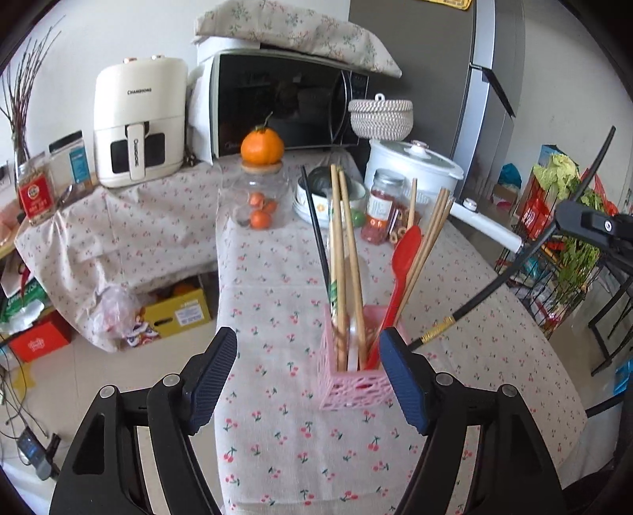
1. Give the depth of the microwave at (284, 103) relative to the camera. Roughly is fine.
Looks like 0.48 m.
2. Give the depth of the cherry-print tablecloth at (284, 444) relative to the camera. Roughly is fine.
Looks like 0.20 m.
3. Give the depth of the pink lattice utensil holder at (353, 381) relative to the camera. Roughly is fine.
Looks like 0.19 m.
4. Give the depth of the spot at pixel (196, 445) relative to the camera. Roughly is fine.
Looks like 0.42 m.
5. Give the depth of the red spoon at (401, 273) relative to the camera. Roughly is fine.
Looks like 0.20 m.
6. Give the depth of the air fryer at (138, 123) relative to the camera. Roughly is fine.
Looks like 0.32 m.
